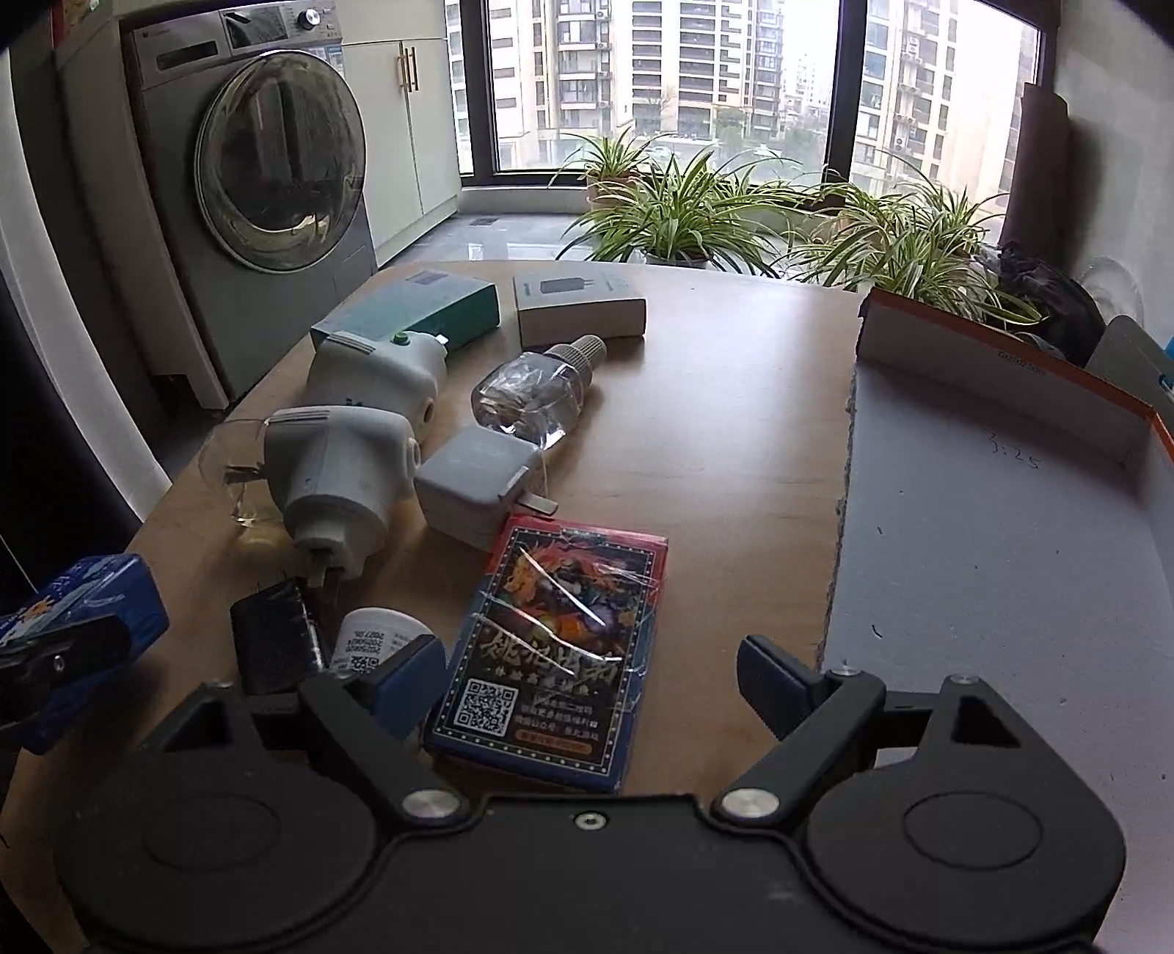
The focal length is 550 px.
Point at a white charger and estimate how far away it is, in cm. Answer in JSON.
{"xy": [475, 490], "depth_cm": 19.3}
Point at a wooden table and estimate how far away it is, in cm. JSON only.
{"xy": [734, 412], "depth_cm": 26.5}
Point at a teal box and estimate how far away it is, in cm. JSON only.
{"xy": [424, 306], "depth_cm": 29.4}
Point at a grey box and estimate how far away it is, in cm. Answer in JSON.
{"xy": [581, 302], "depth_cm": 29.8}
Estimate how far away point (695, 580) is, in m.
0.197
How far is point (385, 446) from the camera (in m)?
0.192
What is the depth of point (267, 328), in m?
0.934
